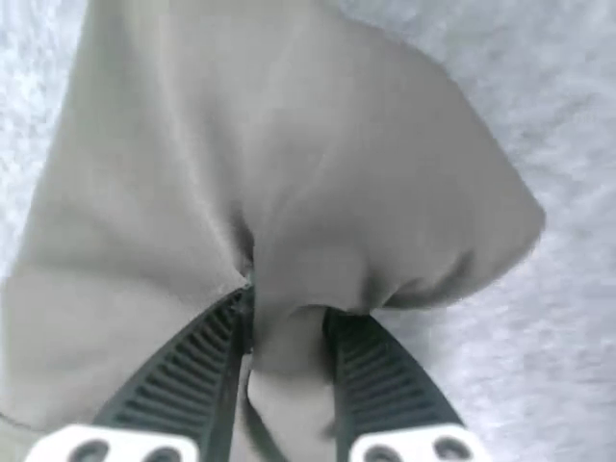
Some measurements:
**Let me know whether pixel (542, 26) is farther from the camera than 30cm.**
no

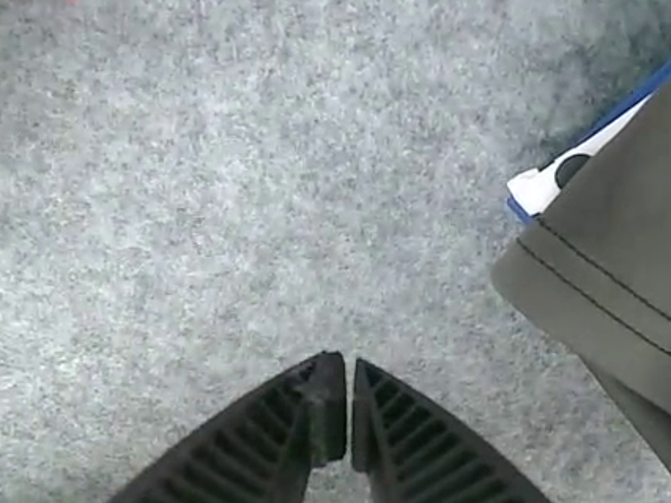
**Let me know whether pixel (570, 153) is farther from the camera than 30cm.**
no

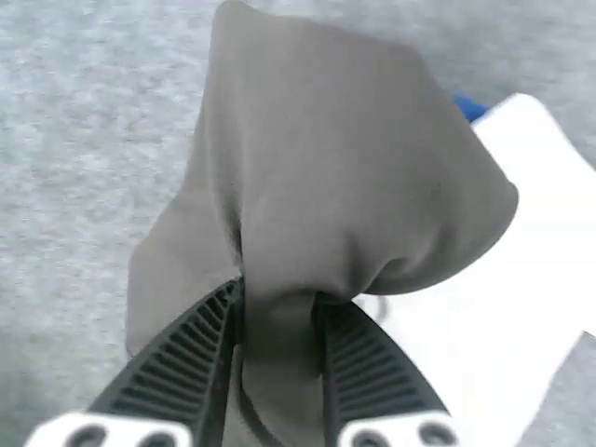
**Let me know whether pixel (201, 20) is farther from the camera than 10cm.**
yes

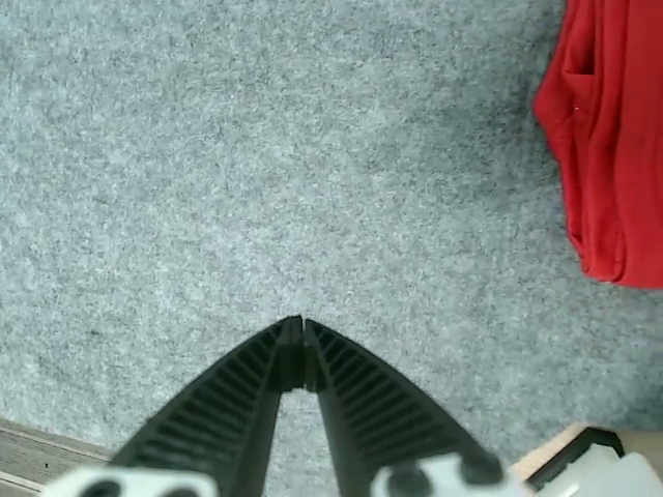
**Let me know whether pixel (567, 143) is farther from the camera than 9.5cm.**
yes

